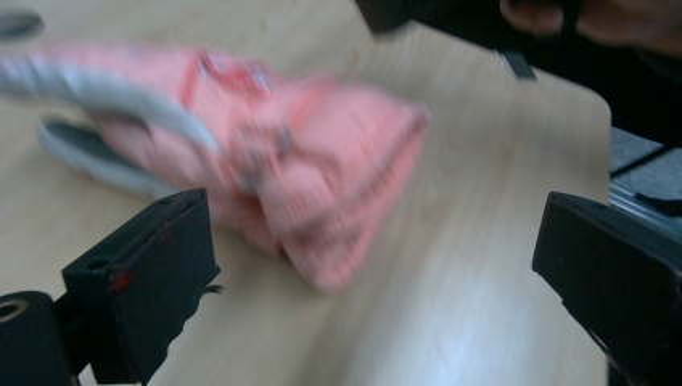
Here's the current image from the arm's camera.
**How far back from the lens is the gloves seen at 322,176?**
0.153 meters

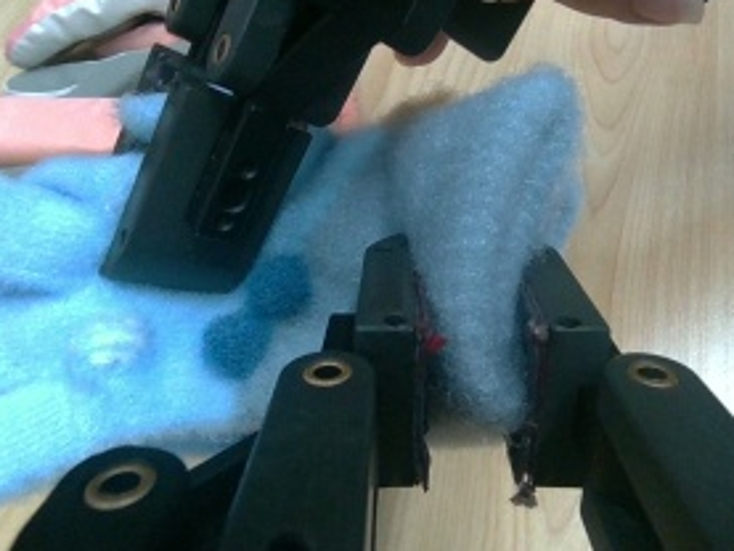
**How far back from the lens is the spot at 78,274?**
0.126 meters

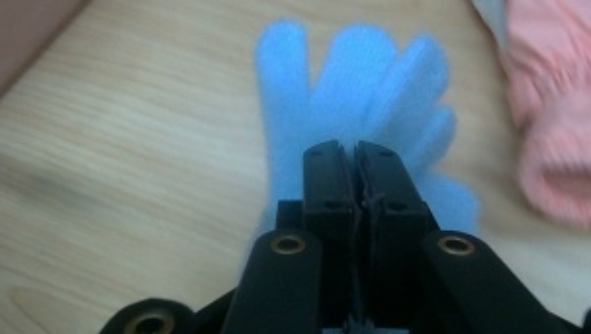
**How far back from the lens is the spot at 190,176?**
0.205 meters

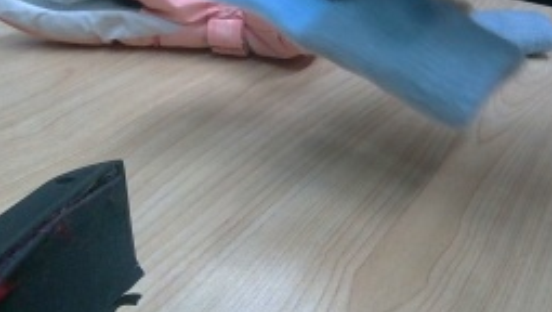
**How far back from the lens is the spot at 189,297?**
0.153 meters

